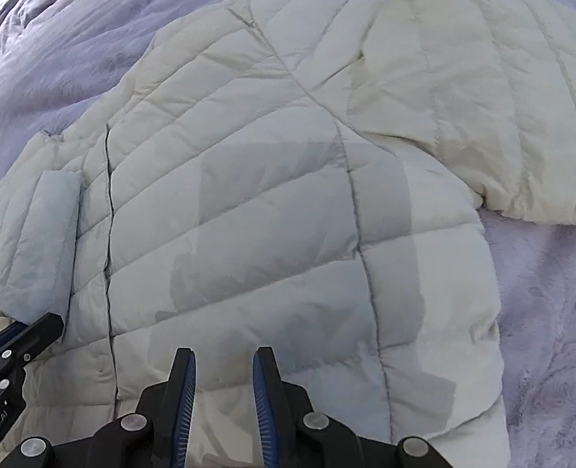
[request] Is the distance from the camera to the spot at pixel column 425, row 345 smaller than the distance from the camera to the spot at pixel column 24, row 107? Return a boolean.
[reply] True
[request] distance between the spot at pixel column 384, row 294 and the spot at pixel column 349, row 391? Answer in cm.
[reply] Approx. 4.2 centimeters.
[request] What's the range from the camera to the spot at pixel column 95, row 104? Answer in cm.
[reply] Approx. 27.5 centimeters.
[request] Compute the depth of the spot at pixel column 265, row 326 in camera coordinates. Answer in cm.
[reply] Approx. 14.3 centimeters.
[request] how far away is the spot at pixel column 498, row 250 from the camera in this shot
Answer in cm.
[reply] Approx. 14.0 centimeters.
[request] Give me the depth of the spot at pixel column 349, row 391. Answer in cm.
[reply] Approx. 12.4 centimeters.
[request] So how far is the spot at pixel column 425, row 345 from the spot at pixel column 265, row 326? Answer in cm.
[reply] Approx. 7.0 centimeters.
